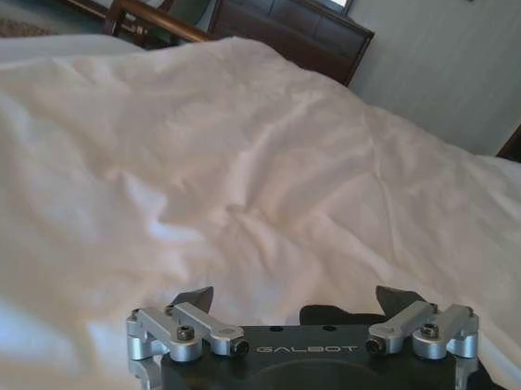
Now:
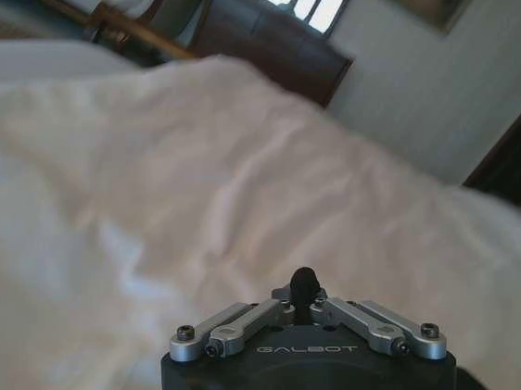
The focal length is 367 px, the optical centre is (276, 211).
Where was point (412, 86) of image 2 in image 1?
[438, 57]
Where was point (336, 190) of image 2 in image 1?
[357, 155]
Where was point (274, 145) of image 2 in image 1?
[294, 115]
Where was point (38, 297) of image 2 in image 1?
[72, 238]
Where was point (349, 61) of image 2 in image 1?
[370, 35]
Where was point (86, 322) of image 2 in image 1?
[117, 261]
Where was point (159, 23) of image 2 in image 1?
[177, 13]
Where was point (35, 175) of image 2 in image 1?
[64, 135]
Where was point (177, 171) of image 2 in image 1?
[198, 137]
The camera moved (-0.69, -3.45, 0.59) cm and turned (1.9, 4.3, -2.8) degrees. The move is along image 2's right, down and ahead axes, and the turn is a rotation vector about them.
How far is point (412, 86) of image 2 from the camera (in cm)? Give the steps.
Same point in image 1: (438, 57)
Lens distortion: small
With the camera's turn undone = (438, 57) rotated by (-1.9, -4.3, 2.8) degrees = (411, 83)
Disparity in y = 83 - 86 = -3 px, too small to triangulate
Depth by eye ≈ 314.0 cm
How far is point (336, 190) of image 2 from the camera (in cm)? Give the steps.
Same point in image 1: (357, 155)
Lens distortion: small
With the camera's turn undone = (357, 155) rotated by (-1.9, -4.3, 2.8) degrees = (331, 171)
Disparity in y = 171 - 190 = -19 px
Pixels from centre = 171 - 211 = -40 px
Depth = (focal length * move down - pixels from centre * move ahead) / disparity = (367 * (-3.45) - (-40) * 0.59) / (-19) = (-1266.15 - (-23.6)) / (-19) = -1242.55 / (-19) = 65.4 cm
